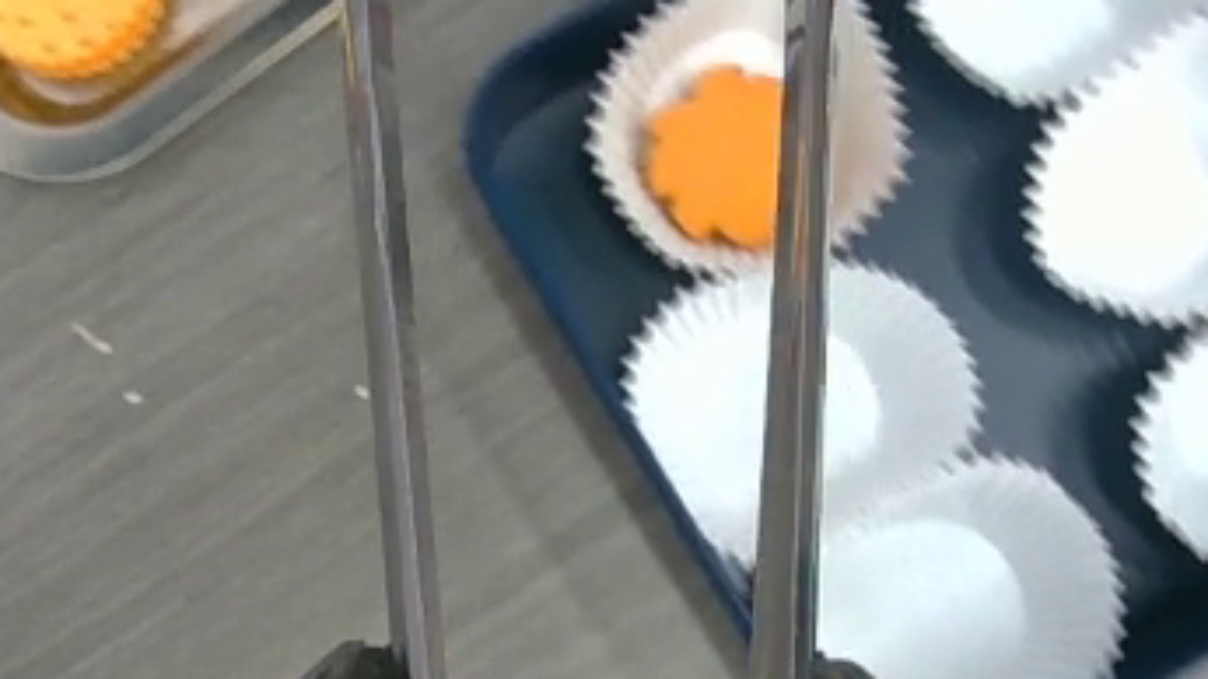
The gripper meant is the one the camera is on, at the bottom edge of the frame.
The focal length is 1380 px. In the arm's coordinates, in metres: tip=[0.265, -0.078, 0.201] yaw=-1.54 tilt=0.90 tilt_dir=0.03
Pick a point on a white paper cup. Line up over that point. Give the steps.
White paper cup: at (733, 5)
Going straight down, the gripper lands at: (603, 599)
Error right in the image ≈ 0.029 m
Error up in the image ≈ 0.135 m
Image right, in the arm's axes = (cos(yaw), sin(yaw)) = (cos(-1.54), sin(-1.54)) = (0.031, -1.000)
Image up, in the arm's axes = (-sin(yaw), cos(yaw)) = (1.000, 0.031)
Move = error right × image right + error up × image up = 0.029 × (0.031, -1.000) + 0.135 × (1.000, 0.031) = (0.136, -0.025) m
Target = tip + move = (0.265, -0.078) + (0.136, -0.025) = (0.401, -0.103) m
Distance to move = √(0.136² + (-0.025)²) = 0.138 m
Already lined up (within 0.02 m)? 0.138 ≥ 0.02, so no
